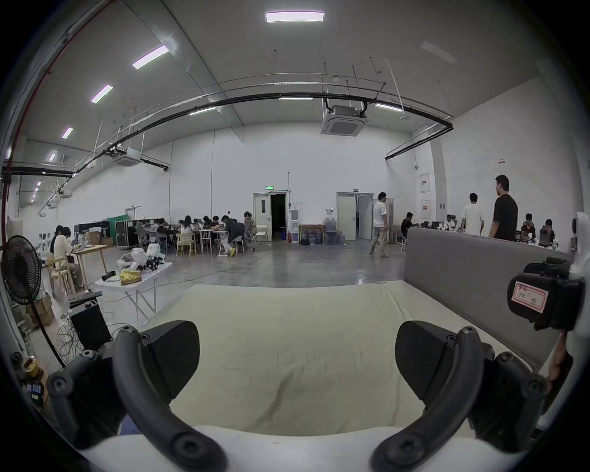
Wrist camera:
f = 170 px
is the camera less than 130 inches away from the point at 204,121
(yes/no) No.
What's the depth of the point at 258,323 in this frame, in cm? About 91.4 centimetres.
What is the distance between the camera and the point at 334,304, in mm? The point at 334,304 sits about 1136 millimetres away.
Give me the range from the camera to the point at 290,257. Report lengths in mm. 4709 millimetres from the camera.
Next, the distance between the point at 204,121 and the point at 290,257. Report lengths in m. Around 6.587 metres.
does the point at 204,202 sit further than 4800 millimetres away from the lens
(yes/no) Yes.
